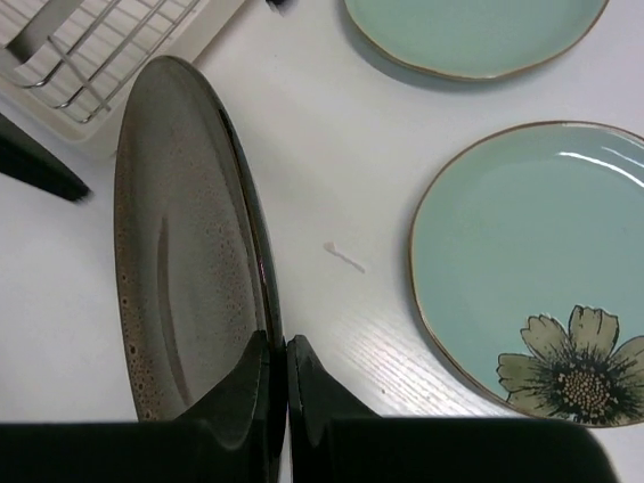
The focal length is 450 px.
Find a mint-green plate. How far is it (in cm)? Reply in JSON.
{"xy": [453, 39], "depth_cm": 34.1}
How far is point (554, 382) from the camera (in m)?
0.275
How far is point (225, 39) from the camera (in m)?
0.373
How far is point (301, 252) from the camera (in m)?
0.325
